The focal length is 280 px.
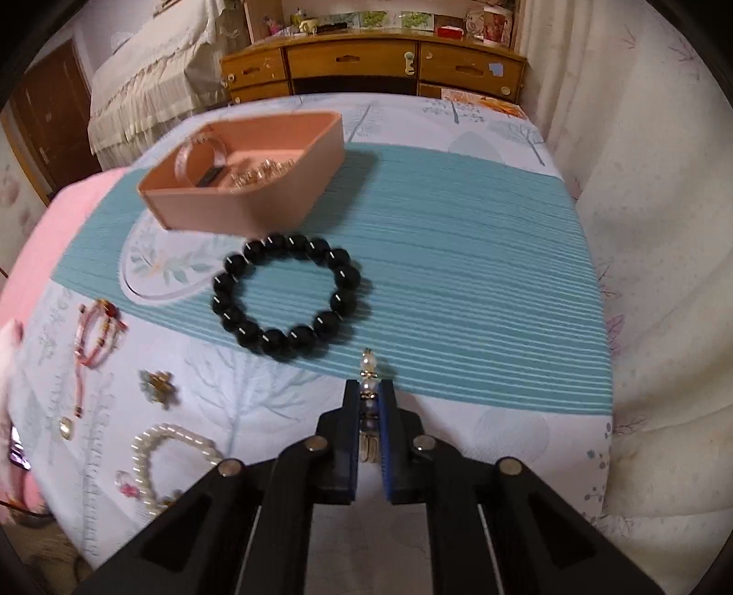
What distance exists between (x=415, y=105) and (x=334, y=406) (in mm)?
387

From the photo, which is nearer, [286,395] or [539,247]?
[286,395]

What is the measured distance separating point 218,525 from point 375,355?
0.110 meters

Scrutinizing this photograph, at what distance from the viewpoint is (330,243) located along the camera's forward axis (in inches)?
7.30

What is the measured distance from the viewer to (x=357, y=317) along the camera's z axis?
0.155 metres

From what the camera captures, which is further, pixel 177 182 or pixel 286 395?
pixel 177 182

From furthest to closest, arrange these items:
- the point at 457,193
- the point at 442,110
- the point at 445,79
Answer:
the point at 445,79, the point at 442,110, the point at 457,193

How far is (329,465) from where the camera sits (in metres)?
0.071

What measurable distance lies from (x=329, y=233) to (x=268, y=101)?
15.14 inches

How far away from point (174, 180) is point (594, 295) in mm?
390

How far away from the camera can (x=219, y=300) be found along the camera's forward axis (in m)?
0.152

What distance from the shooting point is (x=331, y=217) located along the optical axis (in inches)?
7.82

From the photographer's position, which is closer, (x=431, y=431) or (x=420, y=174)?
(x=431, y=431)

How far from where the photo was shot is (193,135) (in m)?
0.230

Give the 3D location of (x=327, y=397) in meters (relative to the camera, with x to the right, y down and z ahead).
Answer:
(-0.019, 0.049, 0.132)

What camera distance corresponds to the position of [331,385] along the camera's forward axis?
0.445 feet

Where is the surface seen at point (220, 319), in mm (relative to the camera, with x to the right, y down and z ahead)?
(-92, 13, 159)

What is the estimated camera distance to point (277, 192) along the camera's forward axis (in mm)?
164

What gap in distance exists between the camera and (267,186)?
0.513 feet

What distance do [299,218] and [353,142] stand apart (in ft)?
0.426

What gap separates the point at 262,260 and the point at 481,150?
9.53 inches

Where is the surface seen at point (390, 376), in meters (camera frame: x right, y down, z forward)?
(0.012, 0.039, 0.136)

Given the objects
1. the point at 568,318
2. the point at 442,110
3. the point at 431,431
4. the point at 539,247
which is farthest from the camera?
the point at 442,110
